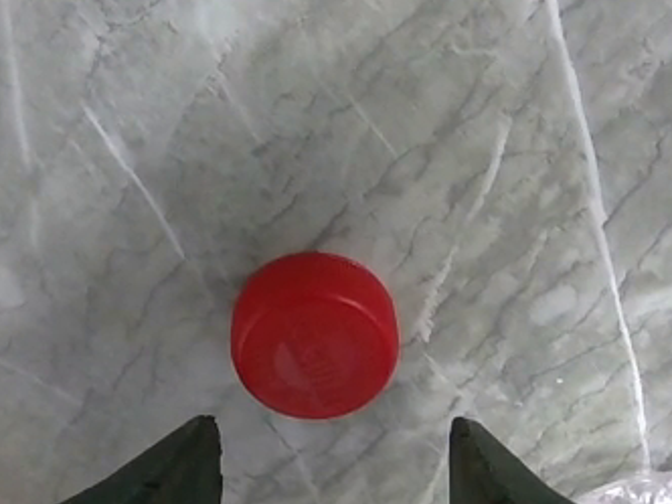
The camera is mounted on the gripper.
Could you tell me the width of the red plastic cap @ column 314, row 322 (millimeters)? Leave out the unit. 30
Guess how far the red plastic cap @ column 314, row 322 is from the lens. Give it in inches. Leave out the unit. 5.6
